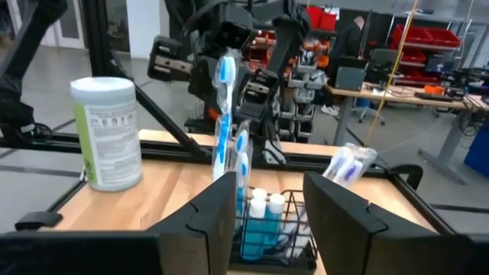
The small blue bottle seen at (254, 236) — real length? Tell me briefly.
Looks like 8.9 cm.
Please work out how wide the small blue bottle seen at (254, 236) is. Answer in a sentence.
My estimate is 2.8 cm.
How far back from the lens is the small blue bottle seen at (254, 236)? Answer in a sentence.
The camera is 34.2 cm from the small blue bottle seen at (254, 236).
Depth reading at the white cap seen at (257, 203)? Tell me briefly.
35.4 cm.
